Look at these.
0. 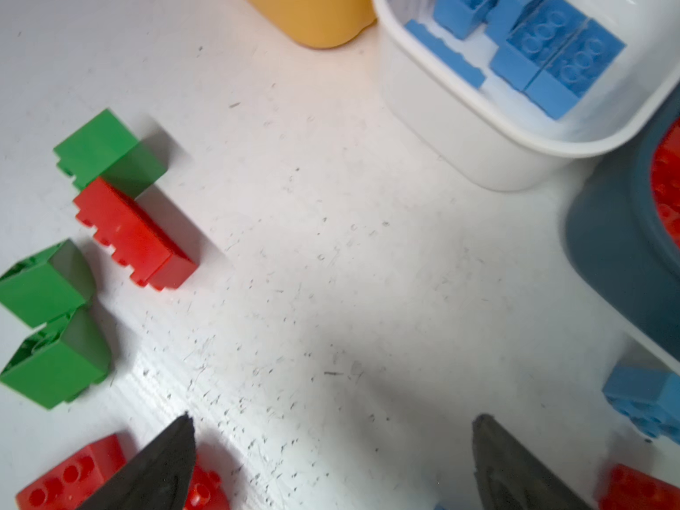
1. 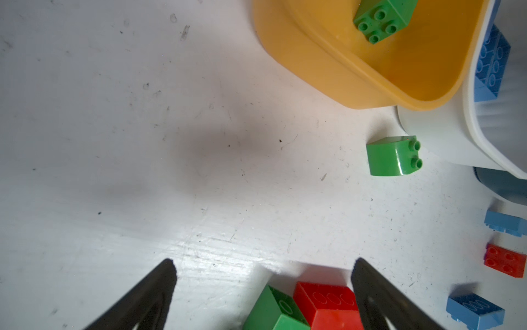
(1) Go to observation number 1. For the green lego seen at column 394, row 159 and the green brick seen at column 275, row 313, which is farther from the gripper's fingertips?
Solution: green lego
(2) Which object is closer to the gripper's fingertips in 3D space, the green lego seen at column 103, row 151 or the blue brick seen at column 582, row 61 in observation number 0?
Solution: green lego
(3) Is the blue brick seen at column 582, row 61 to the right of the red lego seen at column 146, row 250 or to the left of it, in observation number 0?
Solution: right
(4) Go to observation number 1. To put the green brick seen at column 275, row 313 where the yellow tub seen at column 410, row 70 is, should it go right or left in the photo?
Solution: right
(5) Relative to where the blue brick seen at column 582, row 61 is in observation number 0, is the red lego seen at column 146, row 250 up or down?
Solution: down
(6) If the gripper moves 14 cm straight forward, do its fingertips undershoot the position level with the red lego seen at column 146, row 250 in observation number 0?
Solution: No
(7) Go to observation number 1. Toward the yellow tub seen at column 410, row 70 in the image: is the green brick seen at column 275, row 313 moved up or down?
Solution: up
